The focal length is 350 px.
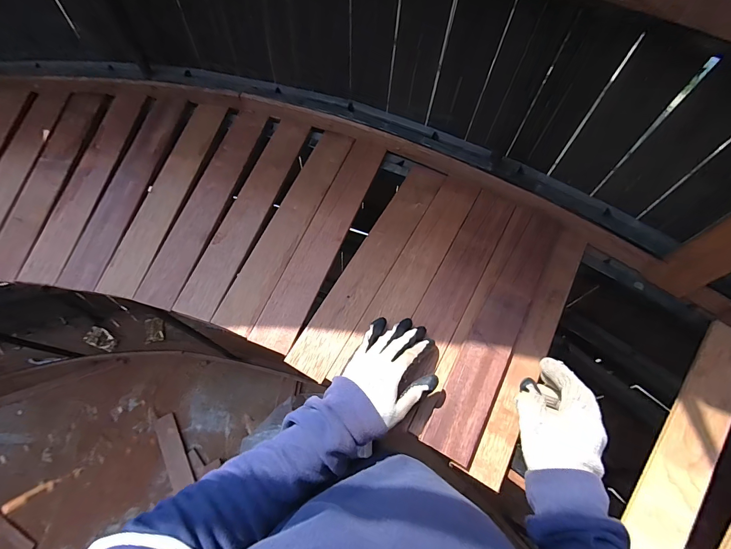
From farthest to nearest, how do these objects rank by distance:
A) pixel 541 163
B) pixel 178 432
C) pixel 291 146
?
pixel 178 432 → pixel 291 146 → pixel 541 163

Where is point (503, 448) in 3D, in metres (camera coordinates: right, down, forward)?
(0.181, 0.227, 0.456)

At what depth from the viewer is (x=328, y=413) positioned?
407 mm

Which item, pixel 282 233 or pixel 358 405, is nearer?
pixel 358 405

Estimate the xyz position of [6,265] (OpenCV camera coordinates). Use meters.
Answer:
(-0.575, -0.015, 0.560)

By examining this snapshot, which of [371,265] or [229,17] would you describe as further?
[229,17]

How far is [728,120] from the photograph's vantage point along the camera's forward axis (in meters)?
0.439

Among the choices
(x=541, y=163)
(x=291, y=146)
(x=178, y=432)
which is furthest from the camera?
(x=178, y=432)

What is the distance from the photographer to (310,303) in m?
0.537

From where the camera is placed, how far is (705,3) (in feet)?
1.184

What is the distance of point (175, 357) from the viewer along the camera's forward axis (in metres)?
1.319

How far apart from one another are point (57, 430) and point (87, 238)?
1.135 metres

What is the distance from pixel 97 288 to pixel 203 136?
0.329 metres

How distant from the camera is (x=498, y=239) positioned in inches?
23.07

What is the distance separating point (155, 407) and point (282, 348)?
1097 mm

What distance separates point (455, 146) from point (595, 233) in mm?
284

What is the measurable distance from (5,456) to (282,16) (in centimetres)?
170.6

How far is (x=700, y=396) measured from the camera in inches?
19.07

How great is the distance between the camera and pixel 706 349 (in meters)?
0.522

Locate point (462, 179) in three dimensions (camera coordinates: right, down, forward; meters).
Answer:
(0.177, -0.172, 0.635)

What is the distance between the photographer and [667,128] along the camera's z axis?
1.567 ft

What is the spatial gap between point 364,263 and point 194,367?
1.042 metres

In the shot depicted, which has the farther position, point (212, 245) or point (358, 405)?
point (212, 245)
